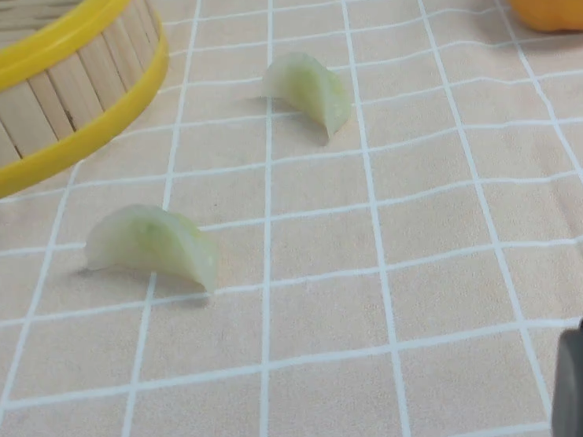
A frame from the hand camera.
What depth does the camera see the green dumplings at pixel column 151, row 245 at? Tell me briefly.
Looks like 30.5cm.
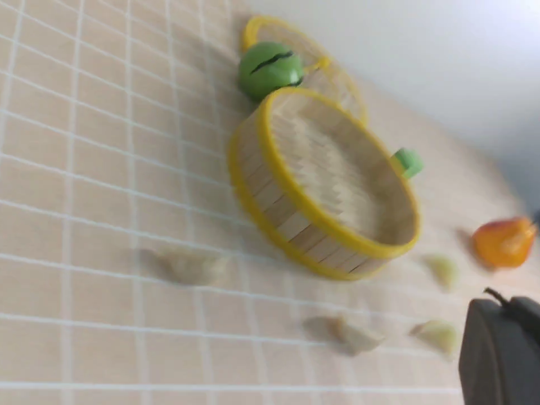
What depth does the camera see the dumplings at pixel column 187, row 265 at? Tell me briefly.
Looks like 42.1cm.
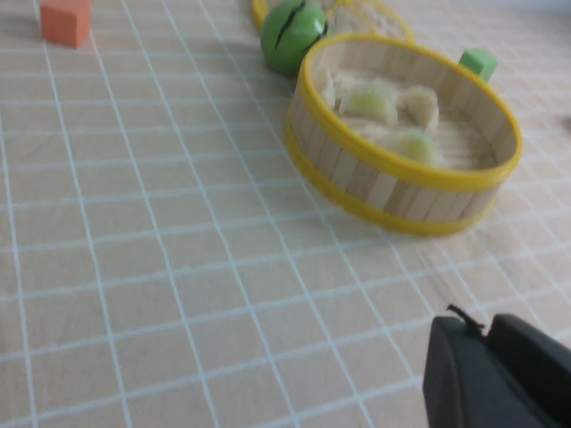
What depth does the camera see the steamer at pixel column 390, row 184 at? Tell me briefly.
Looks like 45.7cm.
